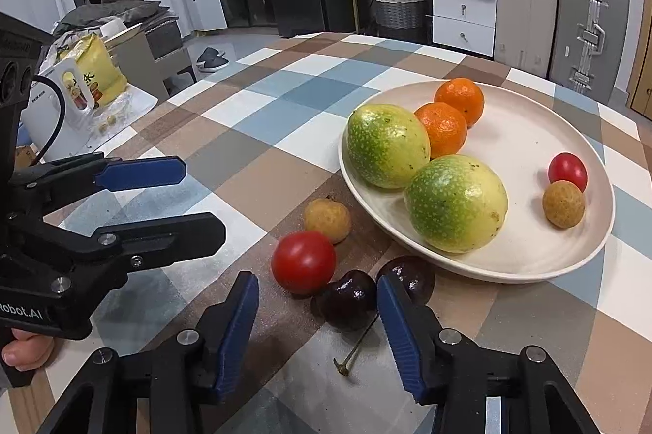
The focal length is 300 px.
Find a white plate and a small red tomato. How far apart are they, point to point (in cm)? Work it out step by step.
White plate: pixel (516, 135), depth ≈ 20.5 cm
Small red tomato: pixel (303, 259), depth ≈ 13.3 cm
Gap in the image plane ≈ 19.0 cm
Depth gap = 20.5 - 13.3 = 7.2 cm
Straight-line distance = sqrt(gap in the image plane^2 + depth gap^2) = sqrt(19.0^2 + 7.2^2) = 20.3 cm
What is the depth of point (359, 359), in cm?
12.2
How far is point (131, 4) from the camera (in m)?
1.143
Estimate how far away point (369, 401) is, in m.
0.108
